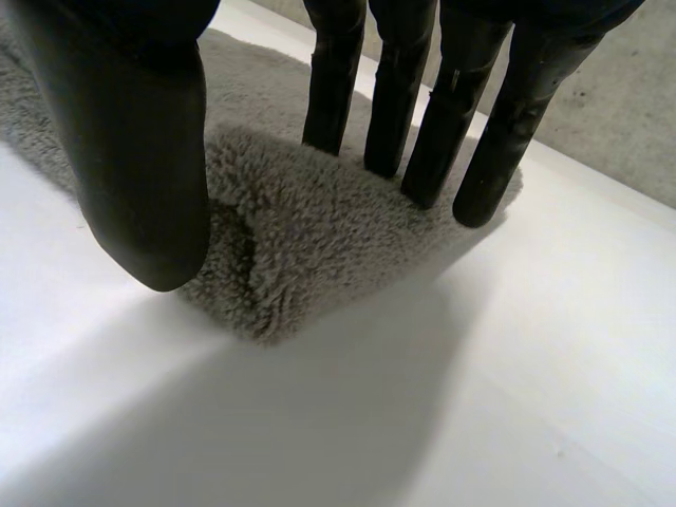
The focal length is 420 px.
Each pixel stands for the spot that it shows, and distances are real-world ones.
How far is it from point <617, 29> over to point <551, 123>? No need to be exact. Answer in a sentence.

The distance of point <617, 29> from point <551, 123> is about 0.13 meters.

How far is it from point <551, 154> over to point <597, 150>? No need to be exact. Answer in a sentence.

The distance of point <551, 154> from point <597, 150> is about 0.07 meters.

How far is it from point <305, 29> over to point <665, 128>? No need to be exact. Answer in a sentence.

The distance of point <305, 29> from point <665, 128> is about 0.55 meters.

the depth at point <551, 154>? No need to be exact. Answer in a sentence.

In camera coordinates, point <551, 154> has a depth of 0.54 meters.

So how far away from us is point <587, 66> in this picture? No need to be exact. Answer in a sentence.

The camera's distance to point <587, 66> comes out to 0.54 meters.

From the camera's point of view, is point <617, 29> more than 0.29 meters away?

Yes.

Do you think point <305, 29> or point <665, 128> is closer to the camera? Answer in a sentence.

Point <305, 29> and point <665, 128> differ in depth, and the closer of them is point <665, 128>.

